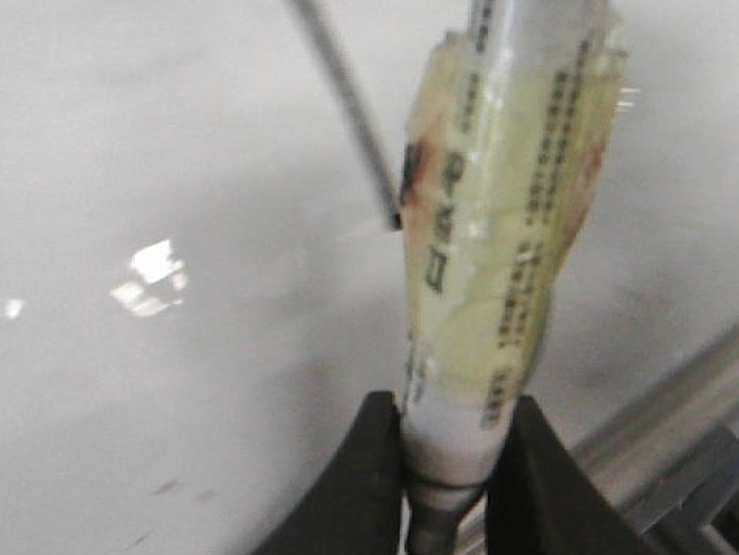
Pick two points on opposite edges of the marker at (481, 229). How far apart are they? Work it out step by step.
Actual span ≈ 2.2 cm
Endpoints: (400, 205), (567, 256)
Apparent span = √((567 - 400)² + (256 - 205)²) = 175 px
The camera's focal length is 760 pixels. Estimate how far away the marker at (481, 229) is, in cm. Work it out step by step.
Depth = focal length · actual span / apparent span = 760 · 2.2 / 175 = 9.6 cm
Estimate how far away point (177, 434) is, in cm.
13.3
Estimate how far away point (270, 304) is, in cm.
14.2
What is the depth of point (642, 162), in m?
0.201
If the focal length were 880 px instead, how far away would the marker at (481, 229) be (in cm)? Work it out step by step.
Depth = focal length · actual span / apparent span = 880 · 2.2 / 175 = 11.1 cm
